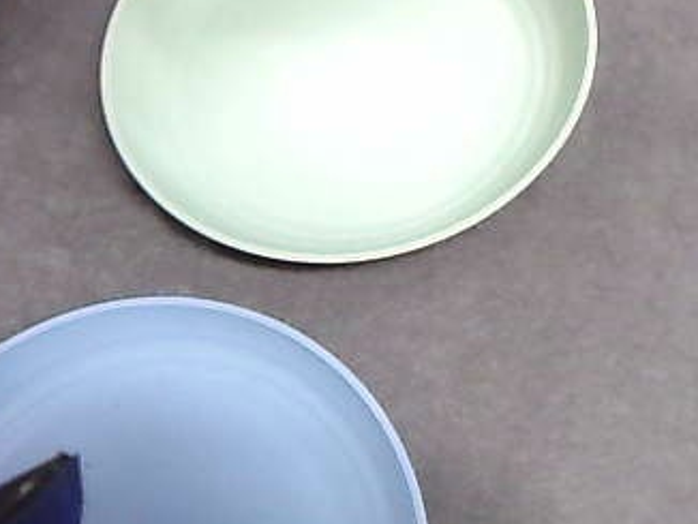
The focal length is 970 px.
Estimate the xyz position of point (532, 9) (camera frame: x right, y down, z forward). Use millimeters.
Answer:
(79, -109, 417)

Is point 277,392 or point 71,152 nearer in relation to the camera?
point 277,392

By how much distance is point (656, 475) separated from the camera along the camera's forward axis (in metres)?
0.33

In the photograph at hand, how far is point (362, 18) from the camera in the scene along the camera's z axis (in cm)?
42.9

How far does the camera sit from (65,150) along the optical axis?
0.42 m

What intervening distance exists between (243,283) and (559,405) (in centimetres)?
13.1

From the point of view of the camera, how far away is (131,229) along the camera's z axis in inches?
15.84

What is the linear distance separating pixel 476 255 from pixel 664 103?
0.10 m

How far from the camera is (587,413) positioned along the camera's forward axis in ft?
1.11

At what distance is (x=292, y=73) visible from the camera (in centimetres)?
42.2

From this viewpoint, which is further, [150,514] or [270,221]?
[270,221]

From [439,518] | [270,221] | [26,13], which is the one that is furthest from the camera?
[26,13]

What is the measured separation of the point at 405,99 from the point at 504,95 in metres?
0.04

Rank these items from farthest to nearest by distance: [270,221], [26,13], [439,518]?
[26,13] > [270,221] > [439,518]

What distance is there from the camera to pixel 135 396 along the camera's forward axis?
14.25 inches

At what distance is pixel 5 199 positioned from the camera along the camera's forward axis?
0.42 metres

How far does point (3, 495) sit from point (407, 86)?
1.056 feet

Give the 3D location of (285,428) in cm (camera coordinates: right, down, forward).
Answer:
(-2.2, 6.0, 34.7)

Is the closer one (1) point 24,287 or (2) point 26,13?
(1) point 24,287

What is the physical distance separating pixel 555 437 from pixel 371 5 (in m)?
0.21

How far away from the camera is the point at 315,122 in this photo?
16.13 inches

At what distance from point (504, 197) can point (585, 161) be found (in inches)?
1.65

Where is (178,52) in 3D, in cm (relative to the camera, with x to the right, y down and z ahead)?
(-7.4, -9.1, 43.1)
